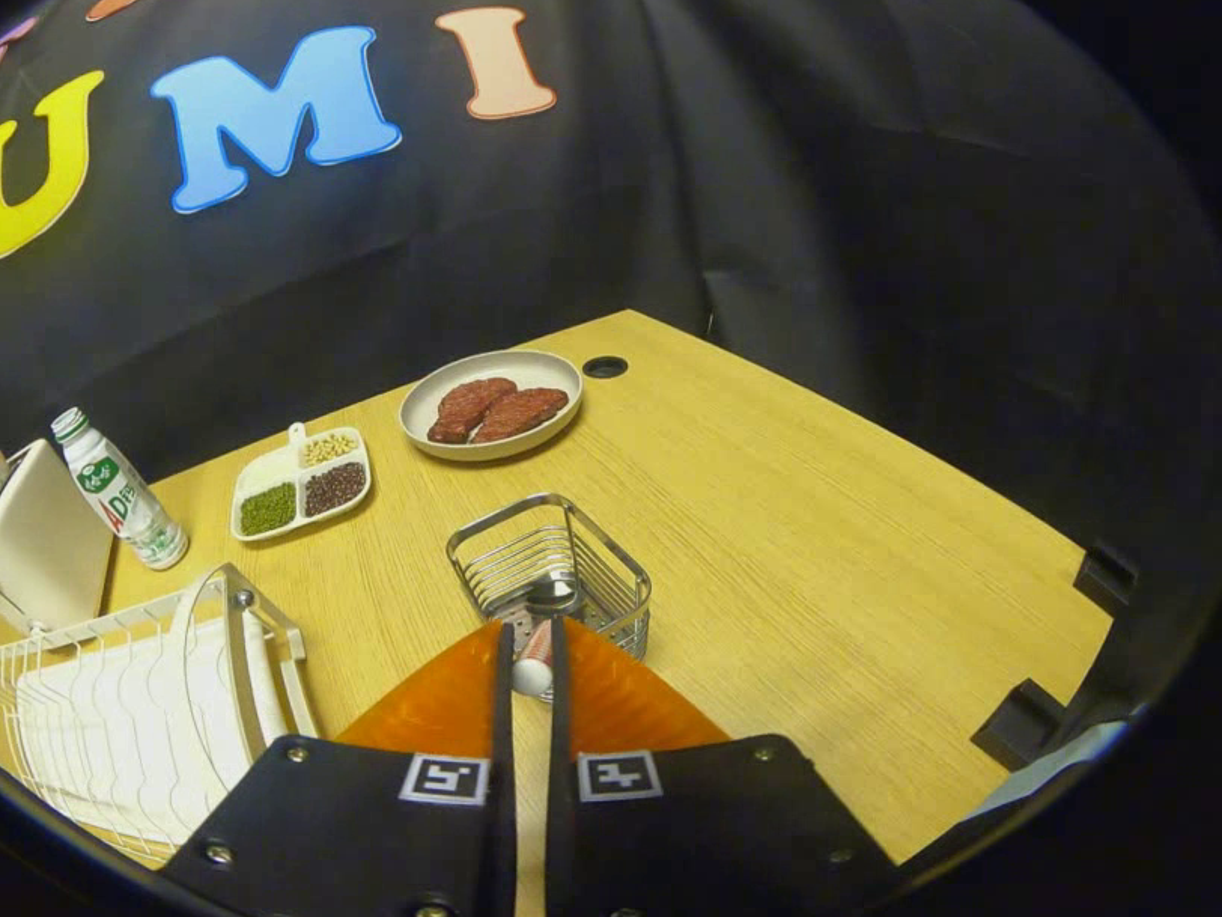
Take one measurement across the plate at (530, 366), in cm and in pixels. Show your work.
True span ~ 18.9 cm
Opposite edges: (401, 422), (581, 389)
Span in pixels = sqrt((581 - 401)**2 + (422 - 389)**2) = 183 px
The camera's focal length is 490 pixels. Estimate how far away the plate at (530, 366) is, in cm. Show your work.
Distance = focal length * true span / span in pixels = 490 * 18.9 / 183 = 50.6 cm
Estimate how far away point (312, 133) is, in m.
0.538
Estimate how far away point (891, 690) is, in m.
0.172
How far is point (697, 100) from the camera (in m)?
0.699
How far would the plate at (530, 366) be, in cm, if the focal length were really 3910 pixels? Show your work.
Distance = focal length * true span / span in pixels = 3910 * 18.9 / 183 = 403.8 cm
